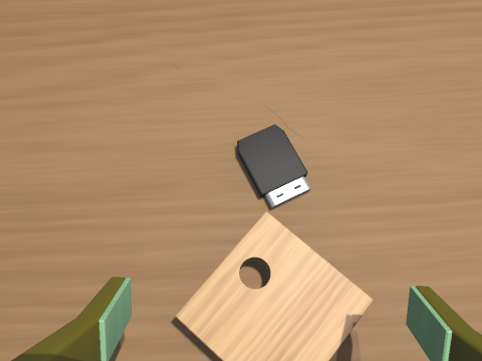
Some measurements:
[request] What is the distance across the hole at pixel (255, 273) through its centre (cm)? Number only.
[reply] 1.6
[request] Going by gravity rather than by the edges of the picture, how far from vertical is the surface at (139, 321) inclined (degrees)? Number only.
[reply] 90
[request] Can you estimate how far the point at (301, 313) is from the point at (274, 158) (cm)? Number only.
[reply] 8.6
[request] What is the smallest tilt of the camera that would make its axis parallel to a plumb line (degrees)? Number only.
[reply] 19
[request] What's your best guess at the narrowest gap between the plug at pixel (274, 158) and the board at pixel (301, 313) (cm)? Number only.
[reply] 0.6
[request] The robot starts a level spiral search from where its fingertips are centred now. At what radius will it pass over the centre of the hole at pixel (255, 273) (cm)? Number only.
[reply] 1.7
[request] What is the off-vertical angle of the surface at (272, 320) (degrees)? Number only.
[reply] 90
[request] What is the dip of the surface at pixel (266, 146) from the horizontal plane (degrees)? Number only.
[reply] 0
